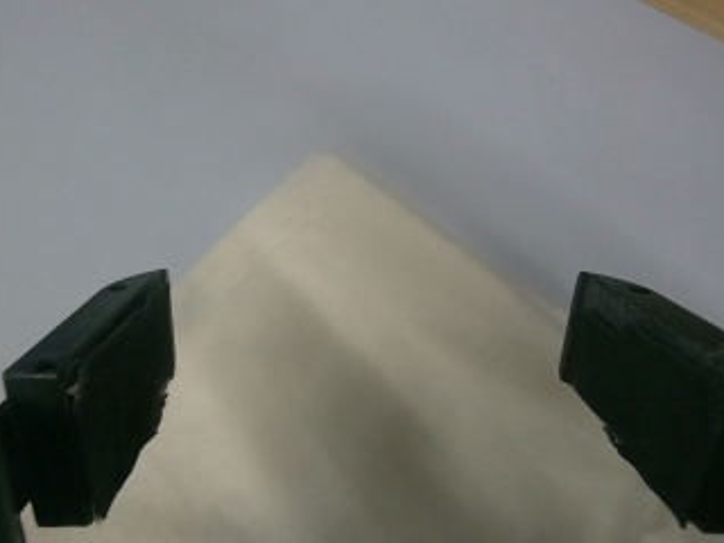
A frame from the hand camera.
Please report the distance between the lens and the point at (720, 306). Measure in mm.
164 mm
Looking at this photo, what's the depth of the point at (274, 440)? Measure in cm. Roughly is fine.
15 cm
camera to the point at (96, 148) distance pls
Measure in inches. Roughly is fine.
8 in
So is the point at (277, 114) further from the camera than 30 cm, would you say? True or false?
False
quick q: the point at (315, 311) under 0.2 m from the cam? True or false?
True
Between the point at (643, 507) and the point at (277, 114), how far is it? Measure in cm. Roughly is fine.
18 cm
